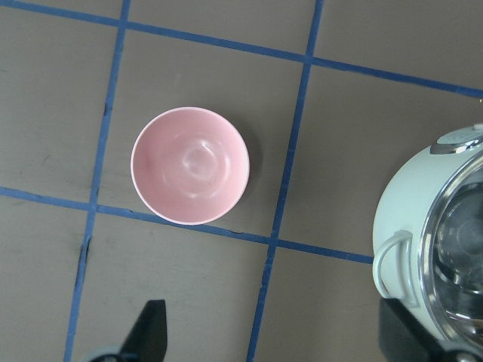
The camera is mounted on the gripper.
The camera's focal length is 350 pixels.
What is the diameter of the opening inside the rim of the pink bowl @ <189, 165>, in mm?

126 mm

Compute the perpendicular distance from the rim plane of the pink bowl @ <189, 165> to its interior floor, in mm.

45 mm

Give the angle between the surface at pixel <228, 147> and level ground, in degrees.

54°

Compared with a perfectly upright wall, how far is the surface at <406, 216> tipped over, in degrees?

4°

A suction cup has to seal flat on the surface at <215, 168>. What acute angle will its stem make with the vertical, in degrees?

6°

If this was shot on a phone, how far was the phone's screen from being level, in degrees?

3°

